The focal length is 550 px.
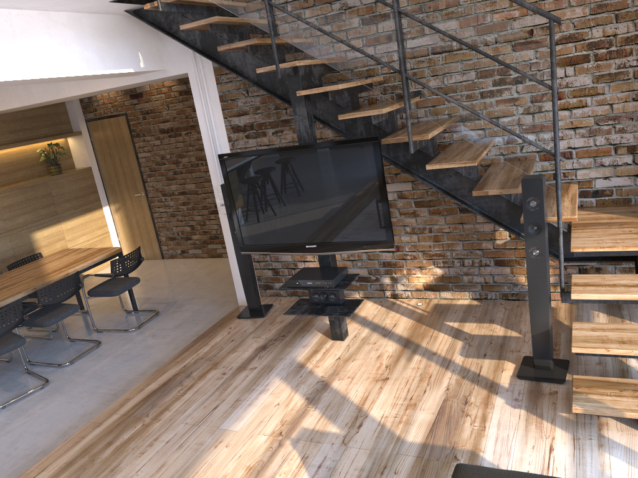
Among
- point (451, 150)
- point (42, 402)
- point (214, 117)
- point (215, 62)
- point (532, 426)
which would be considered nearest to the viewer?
point (532, 426)

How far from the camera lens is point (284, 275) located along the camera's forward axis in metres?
5.19

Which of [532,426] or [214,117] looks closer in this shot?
[532,426]

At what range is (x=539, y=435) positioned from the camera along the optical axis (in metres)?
2.80

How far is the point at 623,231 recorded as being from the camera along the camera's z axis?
3.31m

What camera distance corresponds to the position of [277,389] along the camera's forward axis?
3653mm

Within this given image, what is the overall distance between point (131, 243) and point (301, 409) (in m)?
5.71

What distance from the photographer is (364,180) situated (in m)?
3.53

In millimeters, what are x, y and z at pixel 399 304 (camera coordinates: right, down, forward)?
(678, 479, 4677)

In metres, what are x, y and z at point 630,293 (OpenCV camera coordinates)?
(1.65, 0.24, 2.92)

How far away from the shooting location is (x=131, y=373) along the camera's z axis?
4693 millimetres

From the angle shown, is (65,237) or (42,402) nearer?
(42,402)

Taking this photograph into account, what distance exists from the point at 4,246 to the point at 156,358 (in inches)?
125

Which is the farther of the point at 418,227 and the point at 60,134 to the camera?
the point at 60,134

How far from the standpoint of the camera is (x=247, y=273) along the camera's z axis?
4.86 metres

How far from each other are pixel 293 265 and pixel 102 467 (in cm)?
246

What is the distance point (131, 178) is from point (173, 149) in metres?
0.91

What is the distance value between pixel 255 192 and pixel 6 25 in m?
1.94

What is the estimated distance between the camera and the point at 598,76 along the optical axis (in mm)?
3649

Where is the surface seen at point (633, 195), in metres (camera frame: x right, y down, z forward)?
(2.16, -0.36, 3.79)

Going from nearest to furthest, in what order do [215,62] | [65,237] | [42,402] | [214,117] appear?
[215,62]
[42,402]
[214,117]
[65,237]

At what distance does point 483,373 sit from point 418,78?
183 centimetres

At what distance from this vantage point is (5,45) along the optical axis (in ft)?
11.8
